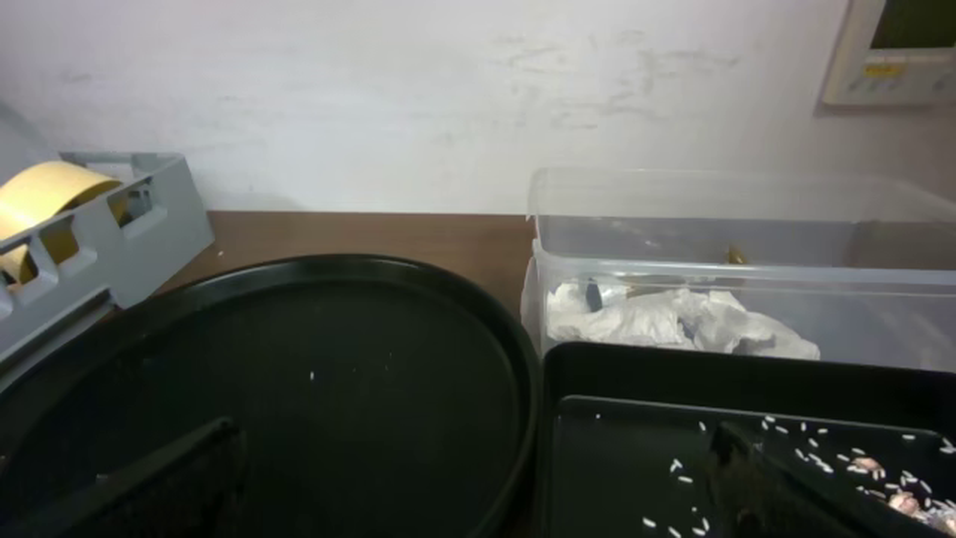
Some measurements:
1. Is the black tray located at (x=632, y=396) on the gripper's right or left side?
right
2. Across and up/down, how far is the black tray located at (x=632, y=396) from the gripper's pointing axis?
106 millimetres right, 144 millimetres down
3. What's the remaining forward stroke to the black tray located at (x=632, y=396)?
~190 millimetres
